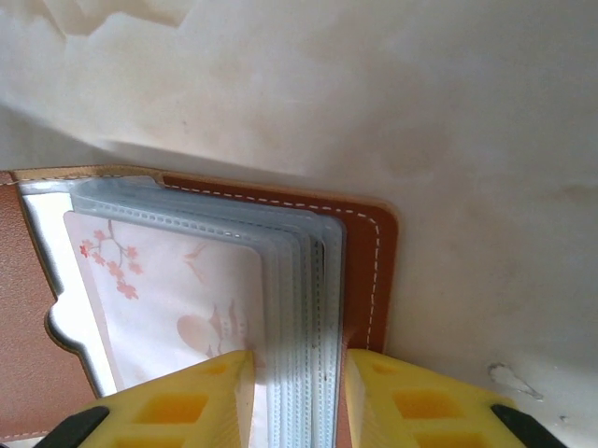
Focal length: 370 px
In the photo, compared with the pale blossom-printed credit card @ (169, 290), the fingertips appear lower.
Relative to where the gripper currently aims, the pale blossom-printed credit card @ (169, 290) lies 3.2 centimetres to the left and 2.0 centimetres up.
